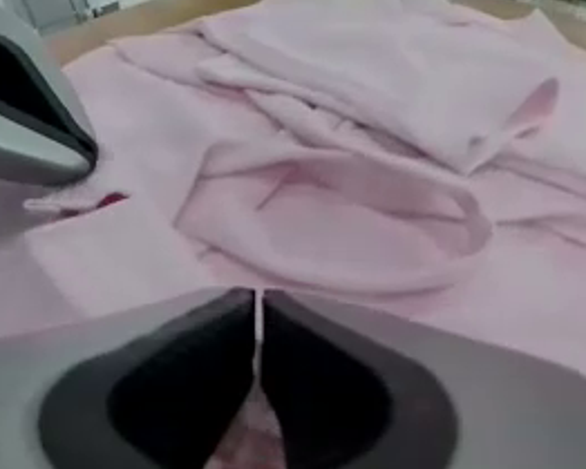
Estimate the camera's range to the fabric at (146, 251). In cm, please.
15.4
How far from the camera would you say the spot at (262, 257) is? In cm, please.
16.0
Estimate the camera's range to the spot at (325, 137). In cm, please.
19.0
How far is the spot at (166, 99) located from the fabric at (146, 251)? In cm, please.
15.0
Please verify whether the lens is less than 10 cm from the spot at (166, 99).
no
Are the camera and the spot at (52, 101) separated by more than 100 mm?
yes
